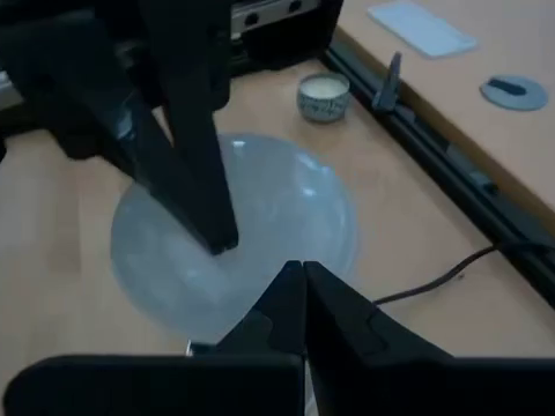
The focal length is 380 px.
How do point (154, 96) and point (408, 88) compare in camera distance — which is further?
point (408, 88)

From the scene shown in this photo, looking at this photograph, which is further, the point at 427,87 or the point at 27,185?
the point at 427,87

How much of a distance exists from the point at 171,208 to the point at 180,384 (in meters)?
0.091

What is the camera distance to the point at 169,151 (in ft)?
0.375

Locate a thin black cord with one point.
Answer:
[446, 275]

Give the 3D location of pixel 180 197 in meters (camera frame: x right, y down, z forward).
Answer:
(-0.030, -0.003, 0.114)

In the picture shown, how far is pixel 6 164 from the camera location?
42.0 cm

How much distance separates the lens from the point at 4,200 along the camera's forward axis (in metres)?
0.383

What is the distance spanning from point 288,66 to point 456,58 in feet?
1.424

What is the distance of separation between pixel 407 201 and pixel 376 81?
18.6 cm

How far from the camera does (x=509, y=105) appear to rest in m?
0.440

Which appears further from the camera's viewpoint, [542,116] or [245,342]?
[542,116]

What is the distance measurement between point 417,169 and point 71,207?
0.352m

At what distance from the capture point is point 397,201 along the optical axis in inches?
14.08

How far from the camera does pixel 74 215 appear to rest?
36.5cm

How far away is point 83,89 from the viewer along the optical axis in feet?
0.356

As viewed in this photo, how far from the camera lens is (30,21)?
10.2cm

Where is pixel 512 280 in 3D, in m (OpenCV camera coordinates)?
(0.184, 0.057, 0.299)
